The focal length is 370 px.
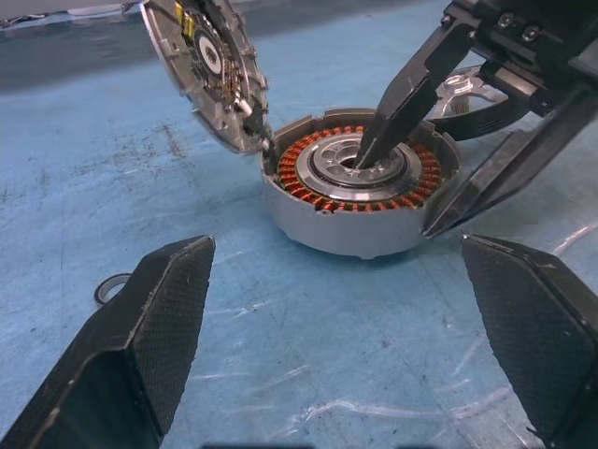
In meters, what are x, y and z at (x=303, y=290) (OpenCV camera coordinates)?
(0.002, 0.027, 0.156)

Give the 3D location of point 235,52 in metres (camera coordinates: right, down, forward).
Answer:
(-0.031, -0.086, 0.181)

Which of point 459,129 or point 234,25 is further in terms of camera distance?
point 459,129

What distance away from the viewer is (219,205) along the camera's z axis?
207 millimetres

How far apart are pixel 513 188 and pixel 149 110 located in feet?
0.913

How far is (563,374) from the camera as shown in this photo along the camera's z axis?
0.065 metres

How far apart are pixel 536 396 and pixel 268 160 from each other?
0.141 metres

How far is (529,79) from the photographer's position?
15.3cm

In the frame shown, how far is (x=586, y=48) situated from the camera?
13.0 cm

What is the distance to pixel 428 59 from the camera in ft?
0.542

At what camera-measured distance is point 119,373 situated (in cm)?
6.1

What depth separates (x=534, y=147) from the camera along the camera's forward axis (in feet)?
0.442

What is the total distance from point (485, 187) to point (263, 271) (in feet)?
0.322

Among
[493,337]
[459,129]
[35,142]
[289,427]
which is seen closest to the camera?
[493,337]

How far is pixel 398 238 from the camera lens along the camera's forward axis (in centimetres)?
15.4

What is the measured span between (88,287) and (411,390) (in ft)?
0.479

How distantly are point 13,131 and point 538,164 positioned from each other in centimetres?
36.3

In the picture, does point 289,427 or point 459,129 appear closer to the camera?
point 289,427

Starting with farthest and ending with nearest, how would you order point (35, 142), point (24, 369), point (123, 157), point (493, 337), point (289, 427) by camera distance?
1. point (35, 142)
2. point (123, 157)
3. point (24, 369)
4. point (289, 427)
5. point (493, 337)

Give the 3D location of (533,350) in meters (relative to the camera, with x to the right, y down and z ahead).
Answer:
(0.047, 0.025, 0.073)

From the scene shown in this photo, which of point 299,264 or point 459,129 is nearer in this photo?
point 299,264

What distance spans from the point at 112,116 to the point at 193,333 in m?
0.276

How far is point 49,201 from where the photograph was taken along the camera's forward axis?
0.225 metres
